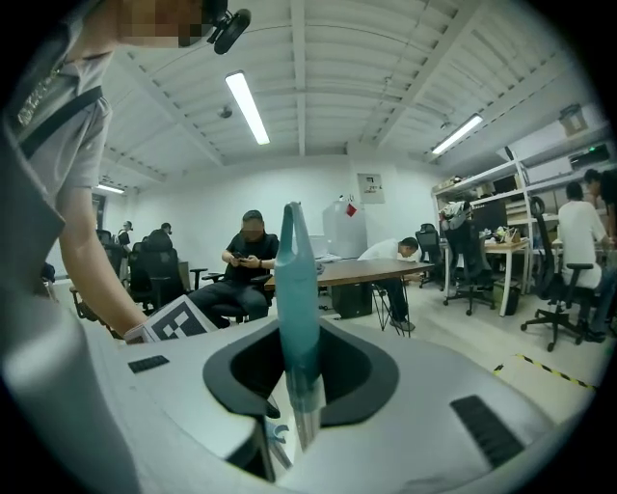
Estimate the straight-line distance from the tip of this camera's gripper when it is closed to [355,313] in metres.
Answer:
1.801

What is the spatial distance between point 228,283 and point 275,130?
8.031 feet

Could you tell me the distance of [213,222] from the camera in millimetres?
2533

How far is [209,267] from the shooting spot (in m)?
2.511

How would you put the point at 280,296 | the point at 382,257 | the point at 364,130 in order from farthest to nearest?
the point at 364,130 > the point at 382,257 > the point at 280,296

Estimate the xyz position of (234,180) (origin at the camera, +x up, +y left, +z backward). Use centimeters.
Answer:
(124.5, 135.1, -255.6)

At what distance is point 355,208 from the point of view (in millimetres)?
2028

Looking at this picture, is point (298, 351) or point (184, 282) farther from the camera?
point (184, 282)

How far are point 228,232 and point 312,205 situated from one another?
5.330 ft

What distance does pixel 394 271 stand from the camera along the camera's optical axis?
0.709 metres

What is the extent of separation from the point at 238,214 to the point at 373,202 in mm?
2463

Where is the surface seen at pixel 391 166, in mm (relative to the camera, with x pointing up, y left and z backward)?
(1552, -1746, -2426)

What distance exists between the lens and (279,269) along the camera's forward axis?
7.9cm

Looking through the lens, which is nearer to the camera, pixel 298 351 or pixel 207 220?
pixel 298 351

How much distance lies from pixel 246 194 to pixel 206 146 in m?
1.141

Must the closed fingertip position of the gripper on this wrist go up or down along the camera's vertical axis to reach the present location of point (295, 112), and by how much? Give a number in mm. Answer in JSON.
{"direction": "up", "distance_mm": 2021}

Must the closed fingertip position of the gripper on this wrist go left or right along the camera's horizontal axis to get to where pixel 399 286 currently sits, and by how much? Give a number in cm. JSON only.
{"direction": "right", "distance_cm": 97.6}

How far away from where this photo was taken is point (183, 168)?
252.5cm

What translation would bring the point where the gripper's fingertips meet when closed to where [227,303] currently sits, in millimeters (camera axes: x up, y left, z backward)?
(-396, 579, -883)

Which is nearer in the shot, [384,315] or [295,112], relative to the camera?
[384,315]

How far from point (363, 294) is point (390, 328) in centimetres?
50.5

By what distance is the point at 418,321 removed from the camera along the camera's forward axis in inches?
47.99

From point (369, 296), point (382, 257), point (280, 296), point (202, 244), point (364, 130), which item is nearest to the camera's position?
point (280, 296)

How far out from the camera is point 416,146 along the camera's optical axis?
2.300 meters

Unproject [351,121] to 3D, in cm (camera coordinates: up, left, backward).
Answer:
(203.2, -78.1, -190.4)

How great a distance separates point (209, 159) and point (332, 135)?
8.264ft

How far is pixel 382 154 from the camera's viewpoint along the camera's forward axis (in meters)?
2.428
